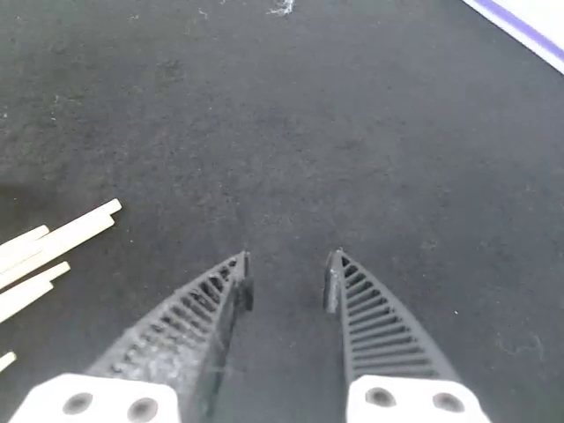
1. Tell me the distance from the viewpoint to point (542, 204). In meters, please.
Roughly 0.202 m from the viewpoint.
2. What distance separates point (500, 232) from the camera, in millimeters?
Somewhere near 195 mm.
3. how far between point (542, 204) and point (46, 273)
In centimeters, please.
I'd say 24.4 cm.
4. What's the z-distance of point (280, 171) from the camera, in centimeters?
21.5 cm or so.
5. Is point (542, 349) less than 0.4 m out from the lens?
Yes
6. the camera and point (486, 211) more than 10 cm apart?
Yes
